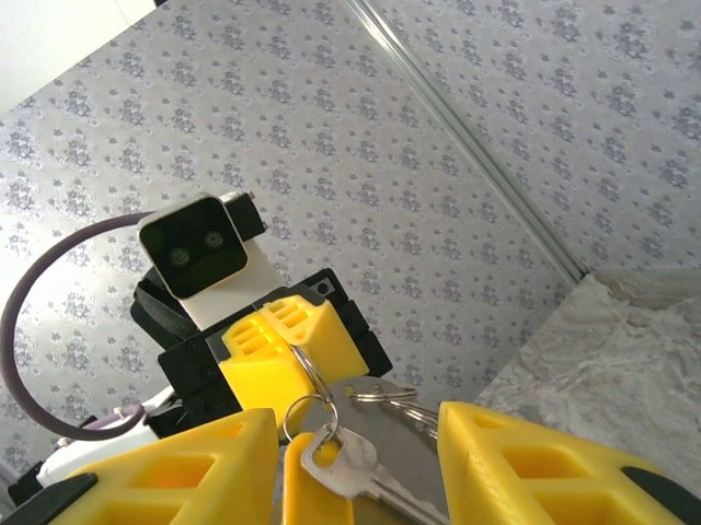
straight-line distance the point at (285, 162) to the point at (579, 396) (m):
0.633
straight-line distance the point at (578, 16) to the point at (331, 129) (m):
0.444
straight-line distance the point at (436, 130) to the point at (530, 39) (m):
0.275
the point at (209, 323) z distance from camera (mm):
226
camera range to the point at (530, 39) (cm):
63.1
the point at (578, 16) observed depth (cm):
55.4
